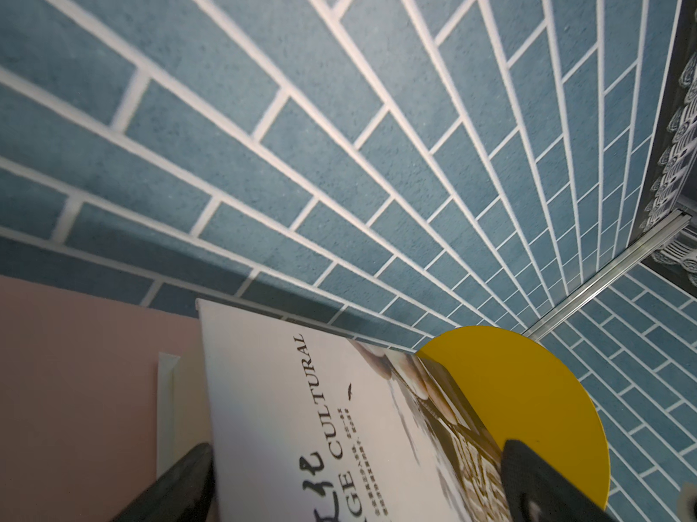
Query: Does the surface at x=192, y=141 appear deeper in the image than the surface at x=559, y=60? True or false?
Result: False
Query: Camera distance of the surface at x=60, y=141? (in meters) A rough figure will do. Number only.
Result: 0.17
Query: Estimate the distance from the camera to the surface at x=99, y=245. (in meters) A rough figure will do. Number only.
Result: 0.21
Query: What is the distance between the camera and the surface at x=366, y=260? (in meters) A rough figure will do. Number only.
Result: 0.33
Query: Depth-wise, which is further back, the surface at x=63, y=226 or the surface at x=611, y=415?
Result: surface at x=611, y=415
